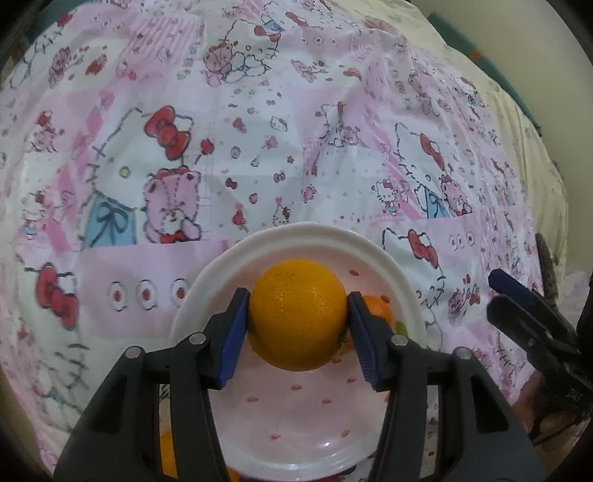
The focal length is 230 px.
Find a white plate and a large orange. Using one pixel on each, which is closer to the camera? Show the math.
White plate: at (282, 425), depth ≈ 12.7 cm
Large orange: at (297, 301), depth ≈ 9.9 cm
Depths: 9.9 < 12.7
Answer: large orange
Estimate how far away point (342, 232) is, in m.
0.17
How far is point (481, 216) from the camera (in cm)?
25.4
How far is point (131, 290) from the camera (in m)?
0.11
